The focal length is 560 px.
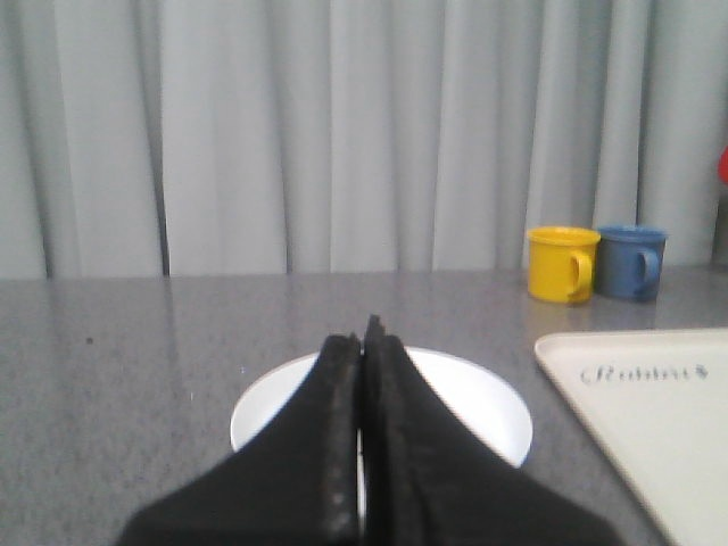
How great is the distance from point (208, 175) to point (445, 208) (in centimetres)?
30.1

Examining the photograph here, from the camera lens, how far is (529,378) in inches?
17.25

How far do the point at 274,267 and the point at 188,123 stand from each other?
0.682 ft

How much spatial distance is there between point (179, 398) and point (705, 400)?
1.225ft

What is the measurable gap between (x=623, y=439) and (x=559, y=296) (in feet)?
0.898

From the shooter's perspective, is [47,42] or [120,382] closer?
[120,382]

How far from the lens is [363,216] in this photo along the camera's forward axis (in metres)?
0.718

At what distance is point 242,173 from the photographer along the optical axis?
0.696m

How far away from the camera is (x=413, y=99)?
0.698m

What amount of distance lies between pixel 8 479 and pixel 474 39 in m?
0.617

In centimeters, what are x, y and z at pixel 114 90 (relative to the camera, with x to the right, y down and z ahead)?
(-29.6, -18.6, 66.4)

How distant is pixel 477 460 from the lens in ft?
0.239

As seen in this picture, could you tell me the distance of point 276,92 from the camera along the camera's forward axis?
2.258ft

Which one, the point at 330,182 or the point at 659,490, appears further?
the point at 330,182

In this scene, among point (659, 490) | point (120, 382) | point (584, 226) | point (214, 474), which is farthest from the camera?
point (584, 226)

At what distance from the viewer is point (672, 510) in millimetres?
283

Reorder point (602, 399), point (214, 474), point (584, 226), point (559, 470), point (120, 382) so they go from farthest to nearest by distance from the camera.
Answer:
point (584, 226) → point (120, 382) → point (602, 399) → point (559, 470) → point (214, 474)

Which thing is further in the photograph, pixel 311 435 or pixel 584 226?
pixel 584 226

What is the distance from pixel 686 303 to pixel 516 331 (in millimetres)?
213

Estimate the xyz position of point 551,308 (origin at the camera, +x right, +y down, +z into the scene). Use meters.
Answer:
(0.197, 0.065, 0.592)

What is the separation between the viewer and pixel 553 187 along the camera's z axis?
0.713 m

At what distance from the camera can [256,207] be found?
70.8cm

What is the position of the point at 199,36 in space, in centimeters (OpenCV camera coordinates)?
(-19.3, -24.6, 65.6)
